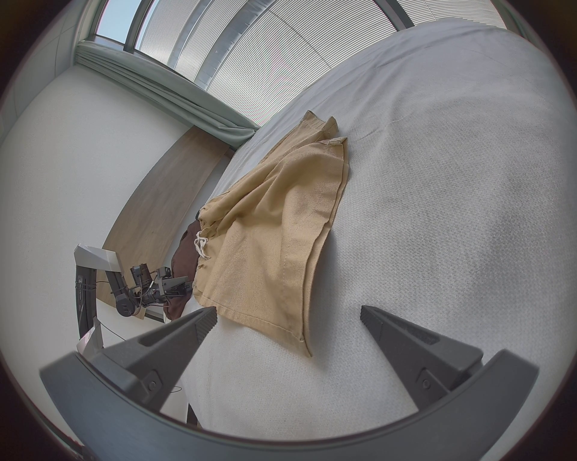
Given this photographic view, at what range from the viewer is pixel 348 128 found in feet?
0.624

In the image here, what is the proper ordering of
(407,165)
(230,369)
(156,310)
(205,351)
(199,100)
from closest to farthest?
1. (407,165)
2. (230,369)
3. (205,351)
4. (156,310)
5. (199,100)

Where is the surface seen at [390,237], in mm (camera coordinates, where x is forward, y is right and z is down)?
(95, 71, 4)

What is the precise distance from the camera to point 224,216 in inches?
13.09

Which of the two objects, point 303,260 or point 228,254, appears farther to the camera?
point 228,254

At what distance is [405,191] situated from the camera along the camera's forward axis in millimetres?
98

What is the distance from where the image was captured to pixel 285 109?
2.545ft

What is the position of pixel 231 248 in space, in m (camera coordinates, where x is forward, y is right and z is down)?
(0.244, -0.090, 0.029)

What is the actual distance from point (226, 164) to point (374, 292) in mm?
1455

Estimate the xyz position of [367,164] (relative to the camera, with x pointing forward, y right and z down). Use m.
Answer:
(0.139, 0.081, -0.067)

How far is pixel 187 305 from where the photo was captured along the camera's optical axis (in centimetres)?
37.2

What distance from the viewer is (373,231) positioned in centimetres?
10.7

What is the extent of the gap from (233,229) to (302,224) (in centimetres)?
16.4

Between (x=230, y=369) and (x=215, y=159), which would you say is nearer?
(x=230, y=369)

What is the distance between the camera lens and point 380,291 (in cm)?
8.4

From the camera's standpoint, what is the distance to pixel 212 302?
20.1 centimetres

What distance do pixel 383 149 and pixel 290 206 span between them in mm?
115

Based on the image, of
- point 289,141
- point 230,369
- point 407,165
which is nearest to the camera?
point 407,165

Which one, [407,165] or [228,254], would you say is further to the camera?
[228,254]

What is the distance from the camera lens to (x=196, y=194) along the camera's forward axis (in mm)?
1024

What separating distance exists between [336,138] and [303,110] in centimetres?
40.9

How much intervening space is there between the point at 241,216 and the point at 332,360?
25.9 cm

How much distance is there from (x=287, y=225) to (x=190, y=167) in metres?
1.245
